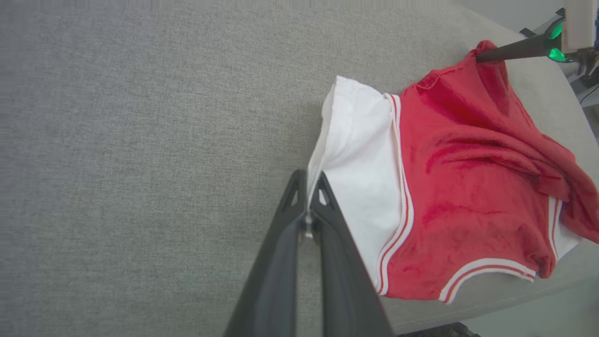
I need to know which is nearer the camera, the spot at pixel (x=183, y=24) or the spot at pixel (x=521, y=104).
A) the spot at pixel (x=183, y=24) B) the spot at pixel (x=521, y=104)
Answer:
A
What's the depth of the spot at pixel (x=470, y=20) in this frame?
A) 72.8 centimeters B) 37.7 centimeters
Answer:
B
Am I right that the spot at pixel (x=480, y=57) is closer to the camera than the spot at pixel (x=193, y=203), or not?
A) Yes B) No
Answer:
B
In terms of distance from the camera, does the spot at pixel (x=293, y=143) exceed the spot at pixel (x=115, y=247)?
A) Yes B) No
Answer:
A
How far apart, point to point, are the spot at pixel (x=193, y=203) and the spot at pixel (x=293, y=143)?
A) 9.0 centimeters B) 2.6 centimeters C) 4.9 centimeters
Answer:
A
